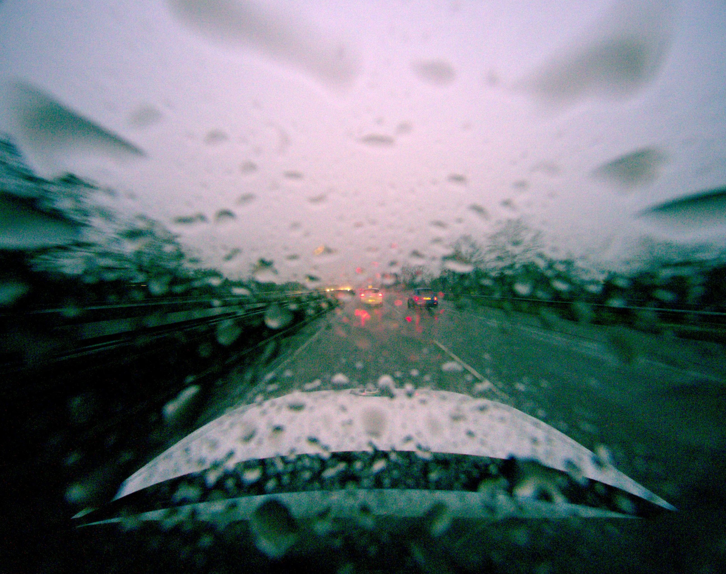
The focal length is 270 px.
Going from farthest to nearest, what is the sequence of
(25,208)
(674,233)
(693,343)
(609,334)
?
1. (674,233)
2. (25,208)
3. (609,334)
4. (693,343)

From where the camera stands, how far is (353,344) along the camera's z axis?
7404 mm

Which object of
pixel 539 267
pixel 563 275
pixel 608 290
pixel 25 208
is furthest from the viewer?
pixel 563 275

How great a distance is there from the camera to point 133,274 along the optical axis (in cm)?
2383

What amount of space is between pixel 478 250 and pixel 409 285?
784 inches

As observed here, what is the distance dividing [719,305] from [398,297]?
23.9 meters

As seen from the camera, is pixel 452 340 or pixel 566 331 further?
pixel 566 331

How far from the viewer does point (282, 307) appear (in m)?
11.5

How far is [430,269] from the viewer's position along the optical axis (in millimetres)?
17118

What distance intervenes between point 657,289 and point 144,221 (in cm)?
4853

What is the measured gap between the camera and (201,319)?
20.4ft

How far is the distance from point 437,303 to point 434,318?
3.07 ft

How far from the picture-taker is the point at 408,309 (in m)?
17.1

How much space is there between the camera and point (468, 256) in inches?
1359

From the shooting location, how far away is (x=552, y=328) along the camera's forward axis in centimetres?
1009

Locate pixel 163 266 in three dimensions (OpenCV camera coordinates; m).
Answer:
(-20.42, -1.85, 27.15)

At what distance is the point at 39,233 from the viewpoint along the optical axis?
644 inches

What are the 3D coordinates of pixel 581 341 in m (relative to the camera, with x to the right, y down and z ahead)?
(5.86, 1.53, 7.46)

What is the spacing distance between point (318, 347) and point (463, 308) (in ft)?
39.5

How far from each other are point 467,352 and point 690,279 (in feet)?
115

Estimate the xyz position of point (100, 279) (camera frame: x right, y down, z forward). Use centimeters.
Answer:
(-2004, -43, 2035)

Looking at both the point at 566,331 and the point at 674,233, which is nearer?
the point at 566,331

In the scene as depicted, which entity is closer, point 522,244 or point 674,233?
point 522,244
